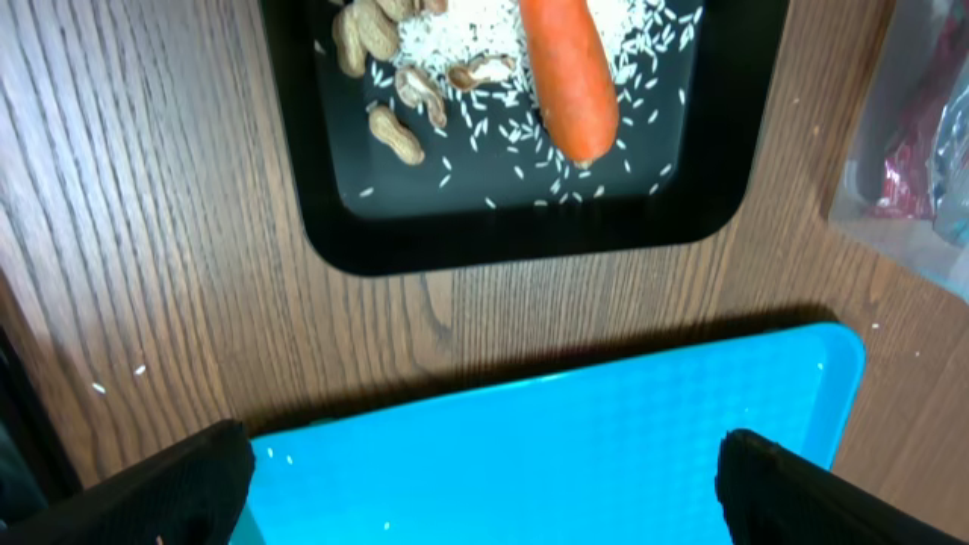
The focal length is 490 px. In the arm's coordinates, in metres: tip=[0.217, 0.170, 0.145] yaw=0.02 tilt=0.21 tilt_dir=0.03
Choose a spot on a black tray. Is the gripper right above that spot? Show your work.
Black tray: pixel (426, 227)
Where the gripper would land: (416, 206)
Error right in the image ≈ 0.004 m
Error up in the image ≈ -0.009 m
Image right, in the arm's axes = (cos(yaw), sin(yaw)) = (cos(0.02), sin(0.02)) = (1.000, 0.020)
Image up, in the arm's axes = (-sin(yaw), cos(yaw)) = (-0.020, 1.000)
Move = error right · image right + error up · image up = 0.004 · (1.000, 0.020) + (-0.009) · (-0.020, 1.000) = (0.004, -0.009) m
Goal = tip + move = (0.217, 0.170) + (0.004, -0.009) = (0.221, 0.161) m
Length of the move = √(0.004² + (-0.009)²) = 0.010 m
Lined up (within 0.02 m)? 0.010 < 0.02, so yes
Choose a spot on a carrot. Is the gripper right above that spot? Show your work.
Carrot: pixel (570, 62)
Where the gripper would land: (416, 206)
Error right in the image ≈ 0.058 m
Error up in the image ≈ 0.063 m
Image right, in the arm's axes = (cos(yaw), sin(yaw)) = (cos(0.02), sin(0.02)) = (1.000, 0.020)
Image up, in the arm's axes = (-sin(yaw), cos(yaw)) = (-0.020, 1.000)
Move = error right · image right + error up · image up = 0.058 · (1.000, 0.020) + 0.063 · (-0.020, 1.000) = (0.057, 0.064) m
Goal = tip + move = (0.217, 0.170) + (0.057, 0.064) = (0.274, 0.234) m
Length of the move = √(0.057² + 0.064²) = 0.086 m
Lined up (within 0.02 m)? 0.086 ≥ 0.02, so no
